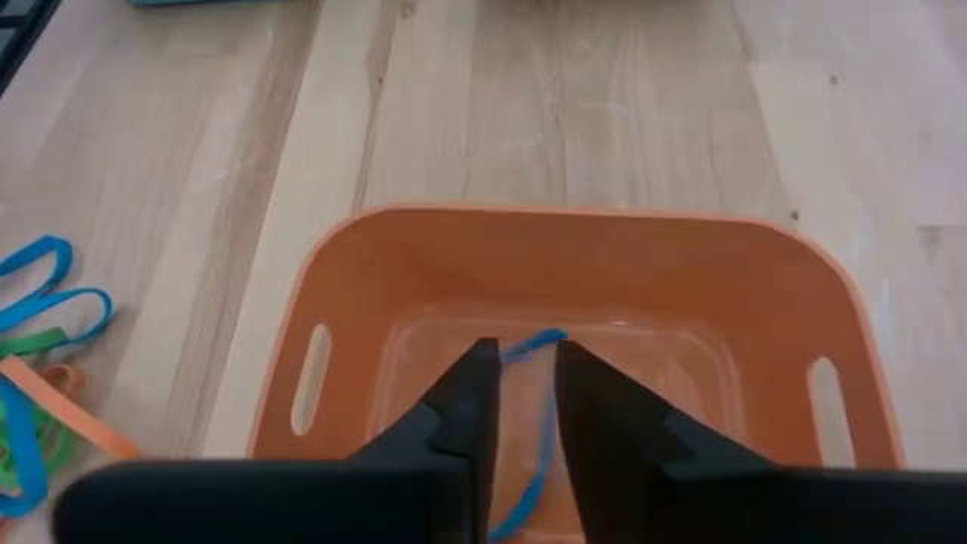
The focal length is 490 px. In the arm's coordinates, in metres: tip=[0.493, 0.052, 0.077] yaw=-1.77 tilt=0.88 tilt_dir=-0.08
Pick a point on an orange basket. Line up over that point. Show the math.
Orange basket: at (706, 301)
Where the gripper would land: (542, 428)
Gap right in the picture ~ 0.060 m
Gap up in the picture ~ 0.039 m
Picture right, in the arm's axes = (cos(yaw), sin(yaw)) = (cos(-1.77), sin(-1.77)) = (-0.198, -0.980)
Picture up, in the arm's axes = (-sin(yaw), cos(yaw)) = (0.980, -0.198)
Move = gap right * picture right + gap up * picture up = 0.060 * (-0.198, -0.980) + 0.039 * (0.980, -0.198) = (0.026, -0.067) m
New position = tip + move = (0.493, 0.052) + (0.026, -0.067) = (0.519, -0.015) m
Length of the move = sqrt(0.026**2 + (-0.067)**2) = 0.072 m
Lined up before the move (within 0.02 m)? 0.072 >= 0.02, so no
